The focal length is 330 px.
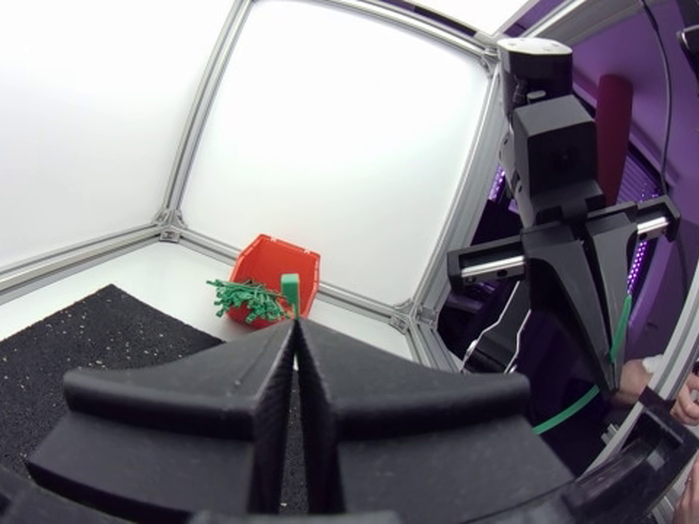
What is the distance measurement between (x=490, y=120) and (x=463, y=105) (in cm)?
7.8

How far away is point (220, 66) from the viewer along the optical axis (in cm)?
68.5

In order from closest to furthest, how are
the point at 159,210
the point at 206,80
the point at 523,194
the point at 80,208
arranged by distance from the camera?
the point at 523,194, the point at 80,208, the point at 206,80, the point at 159,210

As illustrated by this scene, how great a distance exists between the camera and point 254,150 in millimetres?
770

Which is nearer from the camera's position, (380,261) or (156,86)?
(156,86)

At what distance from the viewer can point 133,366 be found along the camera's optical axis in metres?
0.33

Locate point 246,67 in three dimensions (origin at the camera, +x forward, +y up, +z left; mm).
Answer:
(712, 499, 248)

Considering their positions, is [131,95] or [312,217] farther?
[312,217]

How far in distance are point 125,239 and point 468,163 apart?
2.704 ft

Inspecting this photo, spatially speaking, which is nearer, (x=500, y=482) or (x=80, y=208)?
(x=500, y=482)

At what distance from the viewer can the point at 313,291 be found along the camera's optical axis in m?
0.55

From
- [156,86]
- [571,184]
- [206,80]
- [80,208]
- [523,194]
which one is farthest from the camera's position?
[206,80]

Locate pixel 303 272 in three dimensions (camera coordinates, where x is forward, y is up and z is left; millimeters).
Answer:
(718, -24, 100)

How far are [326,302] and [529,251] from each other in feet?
2.27

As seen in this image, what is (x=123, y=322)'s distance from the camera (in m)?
0.39

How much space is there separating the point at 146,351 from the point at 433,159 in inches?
29.22

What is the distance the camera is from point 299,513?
0.25m

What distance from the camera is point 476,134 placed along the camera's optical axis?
2.481 ft

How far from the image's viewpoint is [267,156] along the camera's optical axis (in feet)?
2.54

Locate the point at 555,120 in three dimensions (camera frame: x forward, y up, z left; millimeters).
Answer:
(134, 68, -109)

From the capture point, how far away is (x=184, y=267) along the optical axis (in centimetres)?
67.4

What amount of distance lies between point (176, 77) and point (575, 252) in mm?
786

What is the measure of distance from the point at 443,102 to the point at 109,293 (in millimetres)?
844
